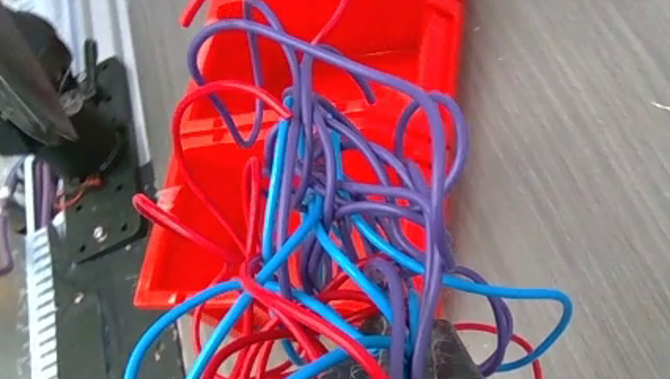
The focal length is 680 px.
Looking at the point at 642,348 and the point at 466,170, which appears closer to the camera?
the point at 642,348

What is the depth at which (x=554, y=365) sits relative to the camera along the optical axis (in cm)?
37.9

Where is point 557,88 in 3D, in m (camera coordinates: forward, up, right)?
(0.464, 0.070, 0.155)

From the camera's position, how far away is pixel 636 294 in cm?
37.7

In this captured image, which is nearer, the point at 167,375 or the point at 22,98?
the point at 22,98

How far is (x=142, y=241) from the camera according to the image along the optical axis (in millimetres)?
556

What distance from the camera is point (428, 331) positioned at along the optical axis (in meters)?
0.117

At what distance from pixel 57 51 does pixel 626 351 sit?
1.454 feet

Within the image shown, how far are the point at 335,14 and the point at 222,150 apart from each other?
0.407 feet

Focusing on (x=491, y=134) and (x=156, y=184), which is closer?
(x=491, y=134)

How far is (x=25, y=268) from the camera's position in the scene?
598 millimetres

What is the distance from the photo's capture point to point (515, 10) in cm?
51.2

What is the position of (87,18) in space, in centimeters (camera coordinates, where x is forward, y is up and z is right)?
(72.8, 16.8, -24.1)

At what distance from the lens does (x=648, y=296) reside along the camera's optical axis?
37.3 cm

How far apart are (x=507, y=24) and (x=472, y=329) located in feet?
0.780

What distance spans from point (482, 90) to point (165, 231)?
0.239 metres

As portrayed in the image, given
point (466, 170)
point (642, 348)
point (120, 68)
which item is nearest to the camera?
point (642, 348)

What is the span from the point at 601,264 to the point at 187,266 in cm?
26.5

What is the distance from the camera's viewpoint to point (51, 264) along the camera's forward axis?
1.923ft

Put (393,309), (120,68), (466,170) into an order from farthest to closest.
(120,68), (466,170), (393,309)

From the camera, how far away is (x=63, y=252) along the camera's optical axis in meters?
0.586

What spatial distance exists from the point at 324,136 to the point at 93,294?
454mm

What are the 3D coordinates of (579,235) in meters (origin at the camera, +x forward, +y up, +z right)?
(0.409, -0.028, 0.153)
